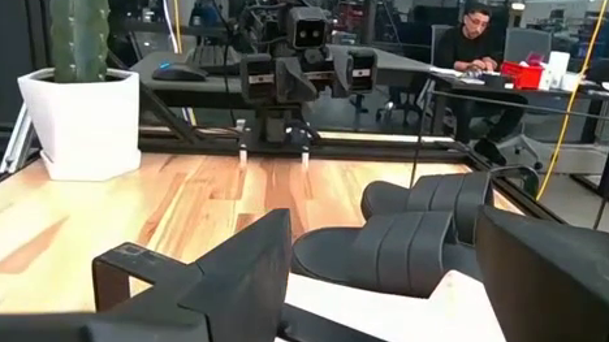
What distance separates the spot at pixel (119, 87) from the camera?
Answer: 0.597 m
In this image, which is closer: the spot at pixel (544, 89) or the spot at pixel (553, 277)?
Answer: The spot at pixel (553, 277)
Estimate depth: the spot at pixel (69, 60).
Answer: 0.585 m
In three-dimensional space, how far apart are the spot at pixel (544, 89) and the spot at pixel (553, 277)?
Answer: 2.946 m
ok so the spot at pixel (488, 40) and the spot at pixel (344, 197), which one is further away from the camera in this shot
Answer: The spot at pixel (488, 40)
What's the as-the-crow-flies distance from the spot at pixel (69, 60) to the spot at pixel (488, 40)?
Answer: 3.570 m
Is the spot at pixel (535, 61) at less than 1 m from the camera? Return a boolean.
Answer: False
